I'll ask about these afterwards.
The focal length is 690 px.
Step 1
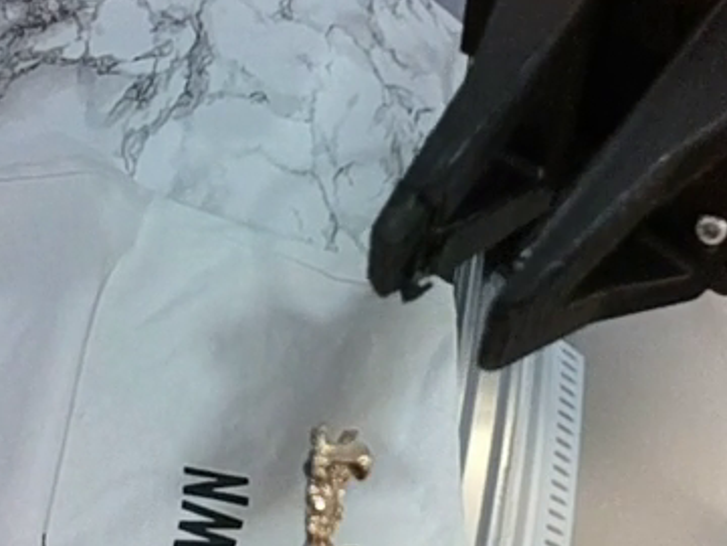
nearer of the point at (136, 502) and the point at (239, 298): The point at (136, 502).
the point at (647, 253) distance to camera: 13 centimeters.
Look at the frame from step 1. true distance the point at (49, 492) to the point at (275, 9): 35 centimeters.
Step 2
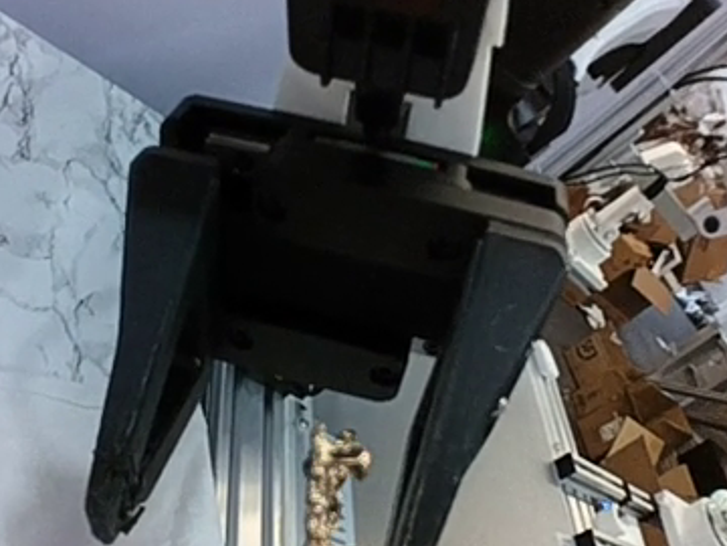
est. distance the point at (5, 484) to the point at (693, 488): 320 centimeters.
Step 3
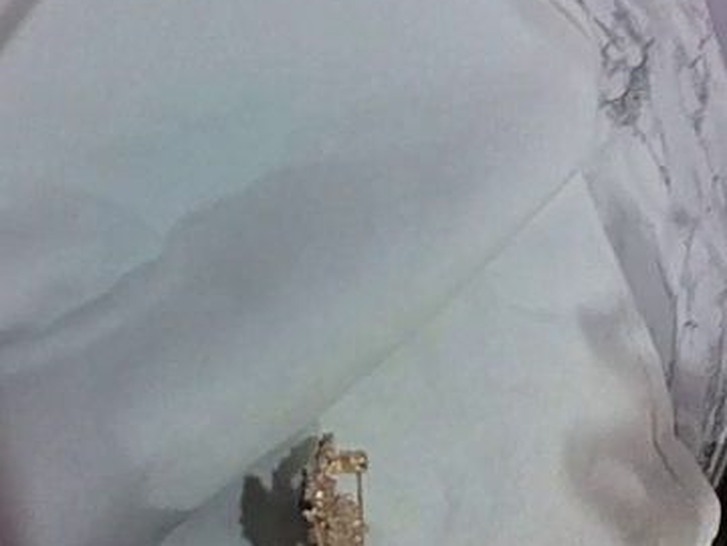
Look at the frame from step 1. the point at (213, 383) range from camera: 31 centimeters.
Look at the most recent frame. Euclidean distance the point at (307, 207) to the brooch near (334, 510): 5 centimeters.
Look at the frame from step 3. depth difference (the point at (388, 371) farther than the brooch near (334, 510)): 3 centimeters.
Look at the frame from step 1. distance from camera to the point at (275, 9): 46 centimeters.
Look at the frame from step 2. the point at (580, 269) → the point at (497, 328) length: 131 centimeters.
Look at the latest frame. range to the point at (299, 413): 11 centimeters.
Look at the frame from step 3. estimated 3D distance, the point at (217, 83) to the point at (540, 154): 7 centimeters.
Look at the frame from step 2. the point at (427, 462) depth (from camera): 12 centimeters.
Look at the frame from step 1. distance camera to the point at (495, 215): 14 centimeters.
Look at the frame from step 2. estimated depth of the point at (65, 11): 61 centimeters.
